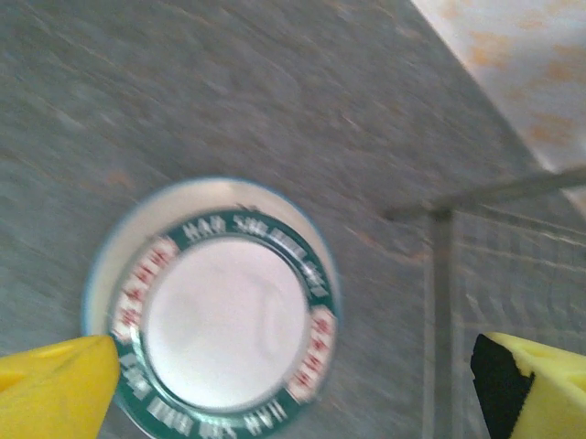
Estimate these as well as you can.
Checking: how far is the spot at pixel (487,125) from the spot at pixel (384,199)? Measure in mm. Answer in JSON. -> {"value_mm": 226}
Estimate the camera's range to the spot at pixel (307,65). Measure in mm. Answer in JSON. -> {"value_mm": 383}
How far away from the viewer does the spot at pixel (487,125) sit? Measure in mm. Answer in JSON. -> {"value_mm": 497}
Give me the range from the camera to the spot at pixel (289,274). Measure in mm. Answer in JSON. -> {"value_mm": 315}
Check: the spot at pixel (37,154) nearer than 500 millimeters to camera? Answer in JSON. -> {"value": true}
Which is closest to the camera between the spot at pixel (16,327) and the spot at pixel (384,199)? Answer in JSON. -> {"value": "spot at pixel (16,327)"}
